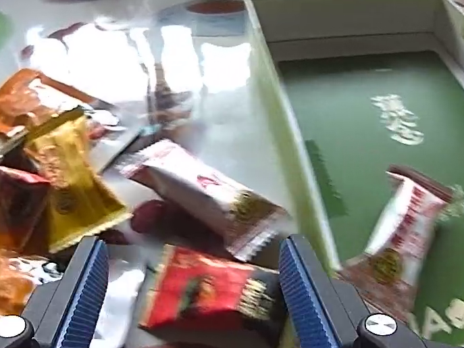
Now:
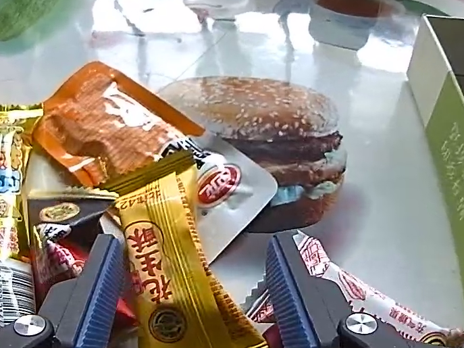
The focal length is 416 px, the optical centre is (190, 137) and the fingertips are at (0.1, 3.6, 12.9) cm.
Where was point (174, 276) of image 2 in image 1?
[67, 172]
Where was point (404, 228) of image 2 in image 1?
[237, 141]
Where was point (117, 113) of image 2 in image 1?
[37, 96]
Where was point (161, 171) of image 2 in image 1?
[62, 121]
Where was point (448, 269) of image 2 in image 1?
[270, 162]
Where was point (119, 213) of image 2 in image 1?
[35, 144]
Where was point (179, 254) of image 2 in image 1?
[70, 158]
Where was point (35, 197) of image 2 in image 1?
out of view
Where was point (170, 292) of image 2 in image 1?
[65, 180]
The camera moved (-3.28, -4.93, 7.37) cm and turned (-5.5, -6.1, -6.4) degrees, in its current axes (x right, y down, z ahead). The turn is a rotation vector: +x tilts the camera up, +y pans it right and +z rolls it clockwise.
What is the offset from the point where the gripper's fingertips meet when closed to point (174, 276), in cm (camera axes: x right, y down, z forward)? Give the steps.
Same point in image 1: (67, 172)
Lens distortion: small
Without the rotation = (67, 172) rotated by (5.5, 6.1, 6.4) degrees = (113, 121)
Shift in y = 121 - 276 = -155 px
Pixels from centre = 121 - 137 = -16 px
Depth = (focal length · move down - pixels from centre · move ahead) / shift = (416 · (-4.93) - (-16) · 7.37) / (-155) = (-2050.88 - (-117.92)) / (-155) = -1932.96 / (-155) = 12.5 cm
Right of the camera ≈ -0.5 cm
Down from the camera ≈ 4.4 cm
From the fingertips = (right, down, depth) - fingertips = (-0.5, 4.4, 12.5) - (0.1, 3.6, 12.9) = (-0.6, 0.8, -0.4) cm
Is that point where the fingertips would close? yes
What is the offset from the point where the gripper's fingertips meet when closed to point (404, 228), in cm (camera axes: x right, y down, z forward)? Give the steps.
Same point in image 1: (237, 141)
Lens distortion: too large to triangulate
Depth by eye ≈ 13.9 cm
Right of the camera ≈ 8.0 cm
Down from the camera ≈ 3.4 cm
From the fingertips = (right, down, depth) - fingertips = (8.0, 3.4, 13.9) - (0.1, 3.6, 12.9) = (7.9, -0.2, 1.0) cm
Is that point where the fingertips would close? no
